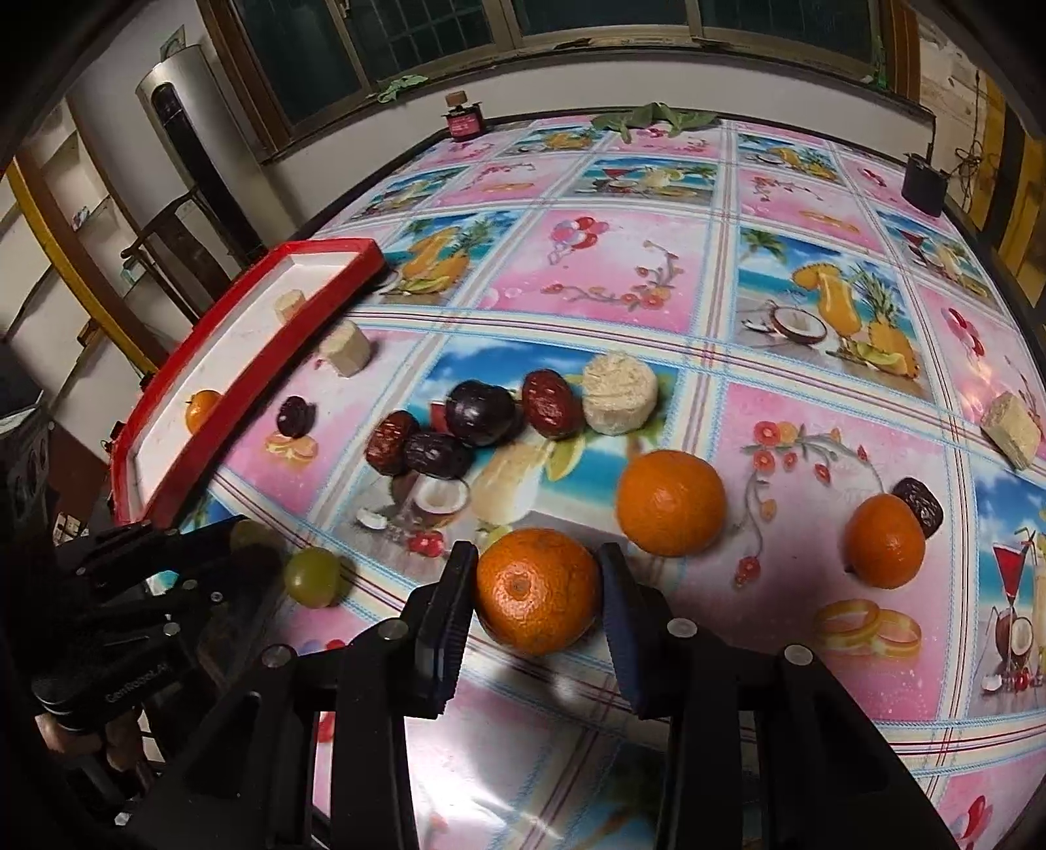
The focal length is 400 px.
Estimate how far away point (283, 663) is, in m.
0.061
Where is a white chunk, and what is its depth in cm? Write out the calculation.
Position in the image: (619, 388)
Opposite edges: (619, 352), (619, 433)
Size in pixels = 433 - 352 = 81 px
True size ~ 3.3 cm
Depth = focal length * true size / size in pixels = 400 * 3.3 / 81 = 16.3 cm
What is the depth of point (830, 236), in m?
0.208
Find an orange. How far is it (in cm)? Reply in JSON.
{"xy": [670, 494], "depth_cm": 11.5}
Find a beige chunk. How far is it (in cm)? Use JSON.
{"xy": [346, 346], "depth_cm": 20.6}
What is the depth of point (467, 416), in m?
0.158
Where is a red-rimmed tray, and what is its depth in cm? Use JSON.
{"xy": [241, 343], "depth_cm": 28.9}
